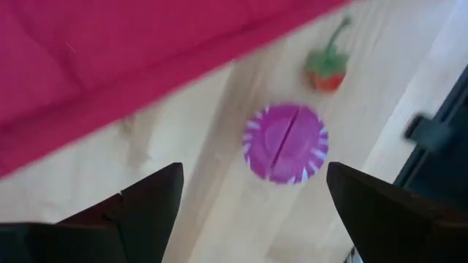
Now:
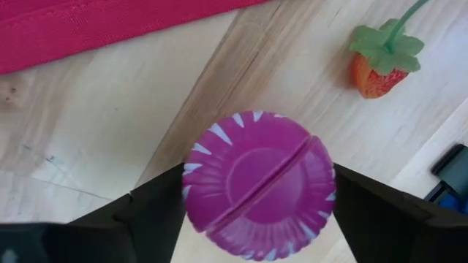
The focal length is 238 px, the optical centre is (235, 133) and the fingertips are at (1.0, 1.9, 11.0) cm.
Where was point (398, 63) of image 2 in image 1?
[333, 71]
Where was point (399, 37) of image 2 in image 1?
[333, 56]
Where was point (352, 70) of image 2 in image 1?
[313, 79]
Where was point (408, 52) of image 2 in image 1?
[338, 63]
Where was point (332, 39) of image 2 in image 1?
[295, 62]
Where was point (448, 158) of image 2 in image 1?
[414, 125]
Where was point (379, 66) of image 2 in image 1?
[321, 74]
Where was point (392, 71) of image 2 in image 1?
[331, 76]
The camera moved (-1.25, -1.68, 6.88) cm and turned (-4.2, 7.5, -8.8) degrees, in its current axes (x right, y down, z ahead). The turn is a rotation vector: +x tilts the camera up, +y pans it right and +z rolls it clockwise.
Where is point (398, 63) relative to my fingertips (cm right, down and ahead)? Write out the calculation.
Same point in image 1: (333, 71)
Lens distortion: small
Corrected for the turn = (333, 71) rotated by (4.2, -7.5, 8.8) degrees = (309, 68)
Parallax in x = 309 − 398 = -89 px
Pixels from centre = 309 − 235 = 74 px
Depth = (focal length × move right − pixels from centre × move ahead) / parallax = (238 × (-1.25) − 74 × 6.88) / (-89) = (-297.5 − 509.12) / (-89) = -806.62 / (-89) = 9.1 cm
Right of the camera = (x − centre x) × depth / focal length = (398 − 235) × 9.1 / 238 = 6.2 cm
Down from the camera = (y − centre y) × depth / focal length = (63 − 133) × 9.1 / 238 = -2.7 cm
From the fingertips = (right, down, depth) − fingertips = (6.2, -2.7, 9.1) − (1.0, 1.9, 11.0) = (5.2, -4.6, -1.9) cm
Would the fingertips close on that exact spot? no
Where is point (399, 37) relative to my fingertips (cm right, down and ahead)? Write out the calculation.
Same point in image 1: (333, 56)
Lens distortion: small
Corrected for the turn = (333, 56) rotated by (4.2, -7.5, 8.8) degrees = (312, 54)
Parallax in x = 312 − 399 = -87 px
Pixels from centre = 312 − 235 = 77 px
Depth = (focal length × move right − pixels from centre × move ahead) / parallax = (238 × (-1.25) − 77 × 6.88) / (-87) = (-297.5 − 529.76) / (-87) = -827.26 / (-87) = 9.5 cm
Right of the camera ≈ 6.7 cm
Down from the camera ≈ -3.9 cm
From the fingertips = (right, down, depth) − fingertips = (6.7, -3.9, 9.5) − (1.0, 1.9, 11.0) = (5.7, -5.8, -1.5) cm
Would the fingertips close on that exact spot? no
